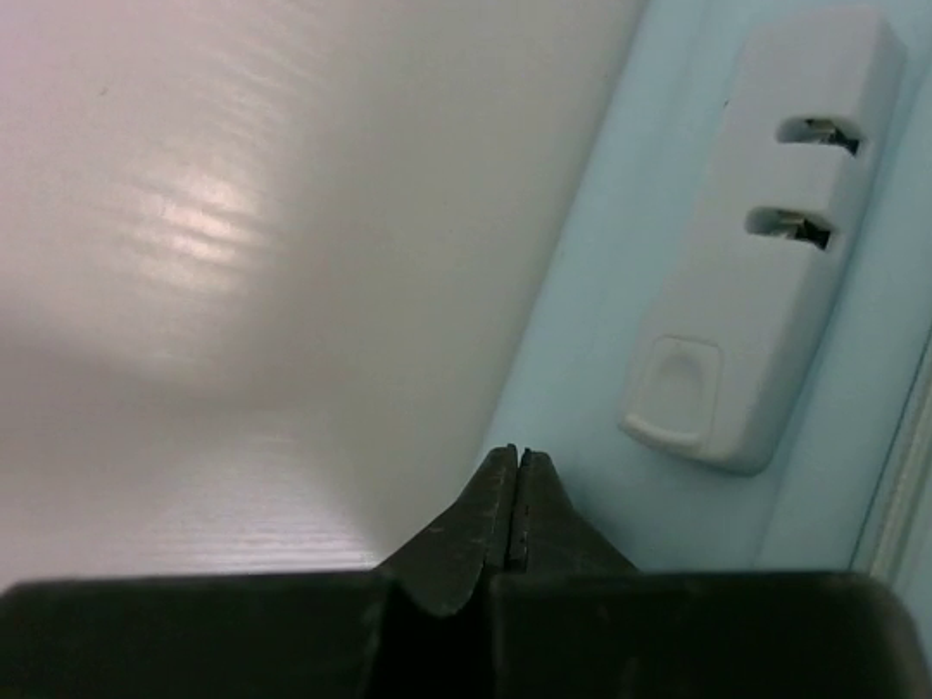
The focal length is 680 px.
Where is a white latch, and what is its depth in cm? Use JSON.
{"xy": [734, 325], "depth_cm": 13.1}
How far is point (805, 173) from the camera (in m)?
0.130
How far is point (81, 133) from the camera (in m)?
0.123
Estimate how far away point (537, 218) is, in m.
0.192
